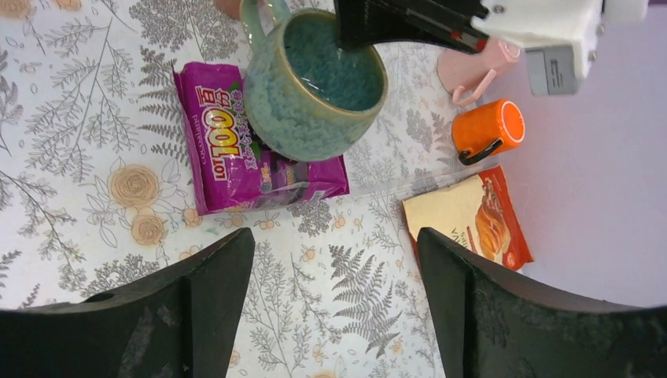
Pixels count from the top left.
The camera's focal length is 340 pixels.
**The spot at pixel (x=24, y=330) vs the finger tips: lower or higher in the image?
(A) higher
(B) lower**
(B)

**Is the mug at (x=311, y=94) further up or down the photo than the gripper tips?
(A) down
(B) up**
(B)

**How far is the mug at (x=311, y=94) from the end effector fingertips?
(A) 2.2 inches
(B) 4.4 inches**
(B)

